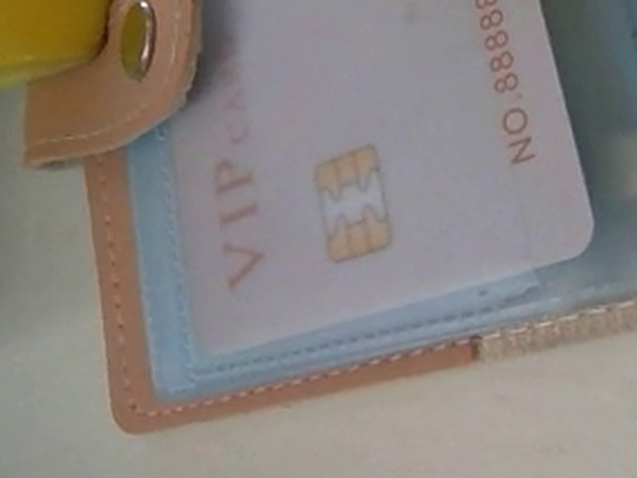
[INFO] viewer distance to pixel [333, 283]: 10 cm.
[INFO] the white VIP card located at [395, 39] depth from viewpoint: 10 cm.
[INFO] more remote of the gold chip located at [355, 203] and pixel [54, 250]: Pixel [54, 250].
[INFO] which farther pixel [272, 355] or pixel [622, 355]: Pixel [272, 355].
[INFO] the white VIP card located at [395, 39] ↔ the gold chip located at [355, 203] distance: 2 cm.
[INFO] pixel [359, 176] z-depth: 10 cm.
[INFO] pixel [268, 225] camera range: 11 cm.
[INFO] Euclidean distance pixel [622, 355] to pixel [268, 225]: 4 cm.
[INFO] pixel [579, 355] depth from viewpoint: 9 cm.
